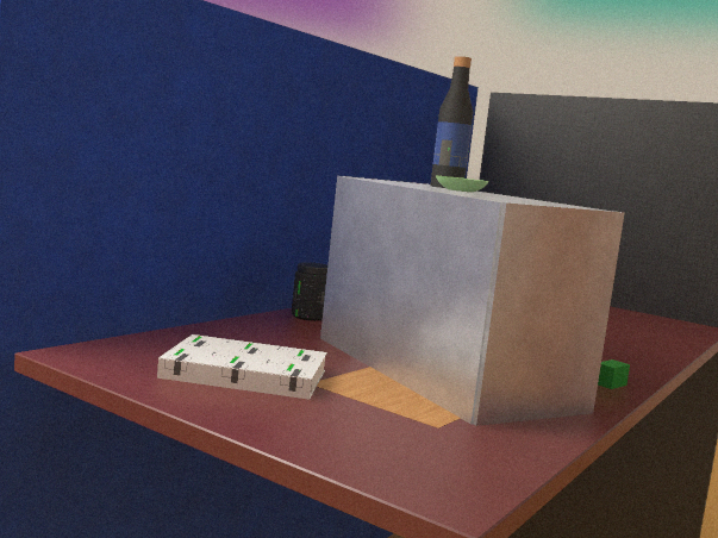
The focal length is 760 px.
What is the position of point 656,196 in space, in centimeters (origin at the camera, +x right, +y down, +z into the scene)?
(80.7, -19.5, 207.4)

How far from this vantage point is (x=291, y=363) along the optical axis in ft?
3.691

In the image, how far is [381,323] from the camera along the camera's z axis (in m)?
1.237

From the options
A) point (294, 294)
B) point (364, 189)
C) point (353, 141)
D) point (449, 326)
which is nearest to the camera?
point (449, 326)

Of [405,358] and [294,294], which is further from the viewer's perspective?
[294,294]

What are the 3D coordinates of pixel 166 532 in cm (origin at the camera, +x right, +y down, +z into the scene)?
(-39.2, 53.6, 155.2)

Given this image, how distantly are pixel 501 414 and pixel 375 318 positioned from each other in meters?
0.287

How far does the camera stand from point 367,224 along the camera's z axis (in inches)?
50.45

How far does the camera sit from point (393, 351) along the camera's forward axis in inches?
47.45

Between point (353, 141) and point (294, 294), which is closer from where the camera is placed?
point (294, 294)

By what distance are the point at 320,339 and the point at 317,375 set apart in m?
0.274

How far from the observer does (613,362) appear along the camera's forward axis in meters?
1.327

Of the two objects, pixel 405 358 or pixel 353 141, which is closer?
pixel 405 358

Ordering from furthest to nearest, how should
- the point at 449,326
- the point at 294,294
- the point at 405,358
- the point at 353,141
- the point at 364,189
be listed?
the point at 353,141 → the point at 294,294 → the point at 364,189 → the point at 405,358 → the point at 449,326

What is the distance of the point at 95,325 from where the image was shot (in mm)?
1317

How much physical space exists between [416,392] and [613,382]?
14.72 inches

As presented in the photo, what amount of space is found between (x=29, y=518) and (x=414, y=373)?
69.7cm

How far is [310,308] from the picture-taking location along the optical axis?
1547 millimetres

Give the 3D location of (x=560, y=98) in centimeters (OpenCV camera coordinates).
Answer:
(58.2, -49.4, 220.4)

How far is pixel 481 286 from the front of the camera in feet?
3.359

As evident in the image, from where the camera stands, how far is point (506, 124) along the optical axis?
2.300 metres

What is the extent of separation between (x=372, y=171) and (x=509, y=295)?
38.88 inches

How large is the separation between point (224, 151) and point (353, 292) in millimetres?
416
